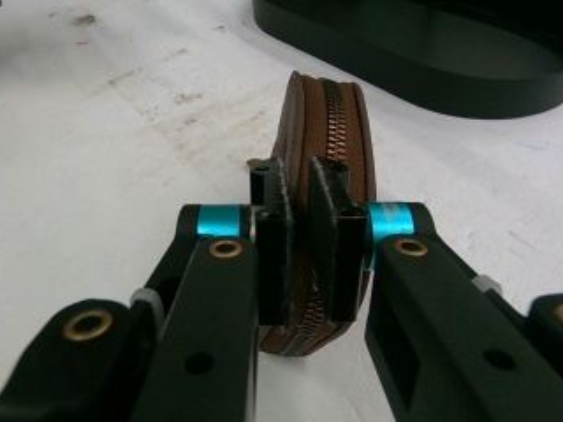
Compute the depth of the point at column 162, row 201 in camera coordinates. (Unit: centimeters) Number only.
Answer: 22.2
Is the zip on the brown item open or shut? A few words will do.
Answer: It looks zipped shut
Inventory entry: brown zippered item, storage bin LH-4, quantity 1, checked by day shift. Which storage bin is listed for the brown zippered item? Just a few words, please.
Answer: Bin LH-4
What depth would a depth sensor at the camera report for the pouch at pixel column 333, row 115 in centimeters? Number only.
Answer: 12.3
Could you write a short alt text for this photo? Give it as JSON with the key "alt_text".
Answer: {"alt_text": "A black gripper with bright blue accents holding a small brown zippered pouch above a scuffed white surface"}
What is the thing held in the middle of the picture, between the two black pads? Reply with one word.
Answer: Pouch
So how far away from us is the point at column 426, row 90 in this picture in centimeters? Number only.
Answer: 25.4
